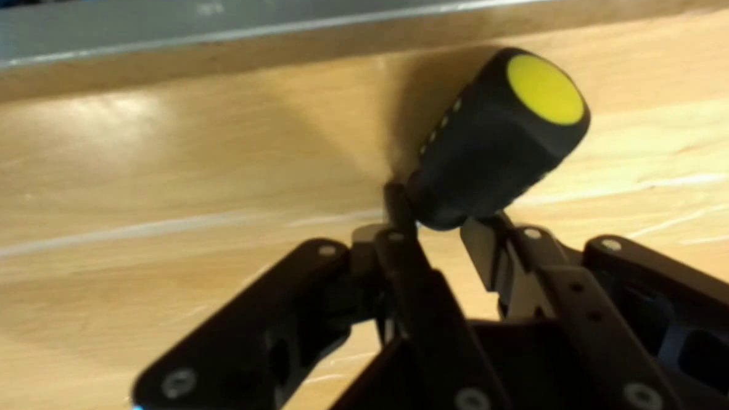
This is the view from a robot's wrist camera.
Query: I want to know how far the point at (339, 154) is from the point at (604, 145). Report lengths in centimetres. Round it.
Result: 10 cm
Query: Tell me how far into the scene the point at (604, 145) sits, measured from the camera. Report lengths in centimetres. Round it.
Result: 16 cm
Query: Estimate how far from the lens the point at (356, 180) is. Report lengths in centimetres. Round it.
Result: 16 cm
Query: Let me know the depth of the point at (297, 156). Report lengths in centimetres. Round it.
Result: 16 cm
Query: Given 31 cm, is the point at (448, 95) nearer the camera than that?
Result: Yes
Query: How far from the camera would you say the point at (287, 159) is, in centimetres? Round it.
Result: 16 cm
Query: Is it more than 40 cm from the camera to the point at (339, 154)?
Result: No
